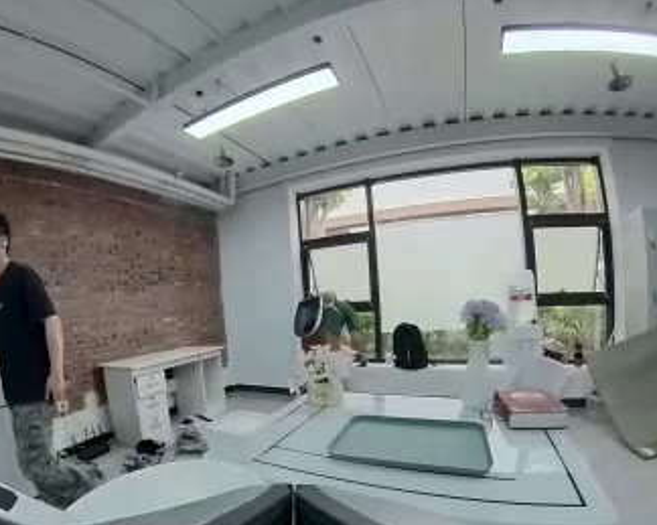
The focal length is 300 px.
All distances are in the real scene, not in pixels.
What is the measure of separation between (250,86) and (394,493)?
282.8 cm

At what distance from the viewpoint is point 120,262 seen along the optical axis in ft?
9.036

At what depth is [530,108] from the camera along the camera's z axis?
277.5 cm

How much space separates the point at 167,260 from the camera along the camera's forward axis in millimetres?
3332

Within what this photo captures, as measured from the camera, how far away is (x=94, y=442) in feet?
6.271

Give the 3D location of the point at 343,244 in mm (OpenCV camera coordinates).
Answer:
(189, -231, 3884)

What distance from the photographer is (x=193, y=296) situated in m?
3.633

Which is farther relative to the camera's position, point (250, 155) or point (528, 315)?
point (250, 155)

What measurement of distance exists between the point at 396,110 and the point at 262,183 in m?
1.844

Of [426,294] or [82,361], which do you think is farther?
[426,294]

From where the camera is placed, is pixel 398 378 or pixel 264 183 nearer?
pixel 398 378

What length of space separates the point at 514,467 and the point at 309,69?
86.01 inches

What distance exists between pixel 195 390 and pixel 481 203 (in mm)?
3722

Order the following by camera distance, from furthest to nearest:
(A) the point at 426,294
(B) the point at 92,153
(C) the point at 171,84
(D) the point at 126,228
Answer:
1. (A) the point at 426,294
2. (D) the point at 126,228
3. (B) the point at 92,153
4. (C) the point at 171,84

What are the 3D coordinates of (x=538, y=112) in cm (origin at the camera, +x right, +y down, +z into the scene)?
(211.1, -161.2, 283.1)

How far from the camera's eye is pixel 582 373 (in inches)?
96.26

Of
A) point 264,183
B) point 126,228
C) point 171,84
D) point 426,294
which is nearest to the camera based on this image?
point 171,84

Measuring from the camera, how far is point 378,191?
3828 millimetres

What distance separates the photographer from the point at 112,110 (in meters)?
2.292

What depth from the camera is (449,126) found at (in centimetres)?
318.3

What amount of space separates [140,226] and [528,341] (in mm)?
4019

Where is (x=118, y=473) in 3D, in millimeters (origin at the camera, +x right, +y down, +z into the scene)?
(-1524, 1450, 1546)

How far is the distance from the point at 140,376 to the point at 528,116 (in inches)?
173.00
